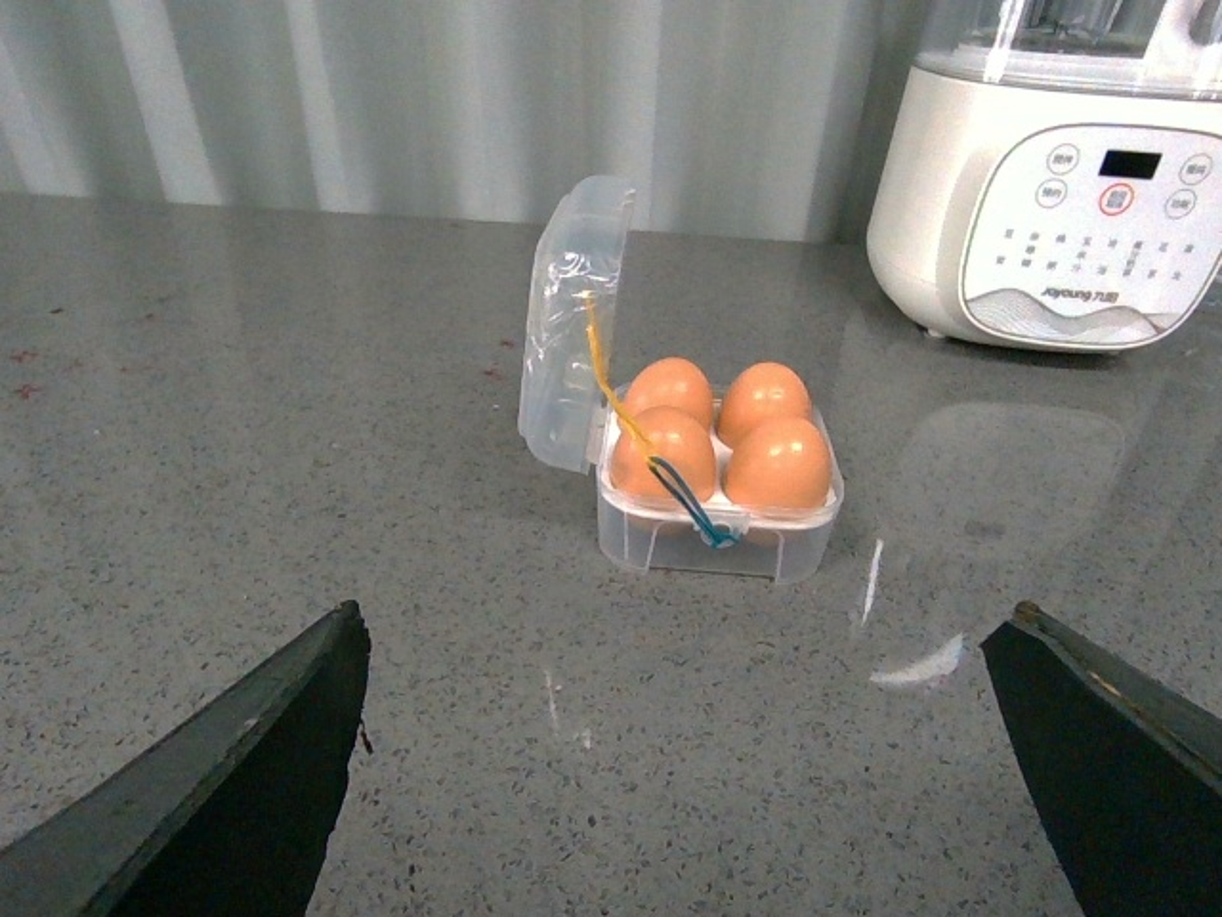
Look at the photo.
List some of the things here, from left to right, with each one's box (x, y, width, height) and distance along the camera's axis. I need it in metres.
1. clear plastic egg carton: [519, 176, 325, 407]; 0.295 m
2. brown egg: [609, 405, 107, 96]; 0.296 m
3. brown egg: [624, 357, 90, 71]; 0.333 m
4. brown egg: [716, 363, 95, 86]; 0.333 m
5. brown egg: [724, 416, 108, 98]; 0.295 m
6. white kitchen appliance: [867, 0, 355, 352]; 0.445 m

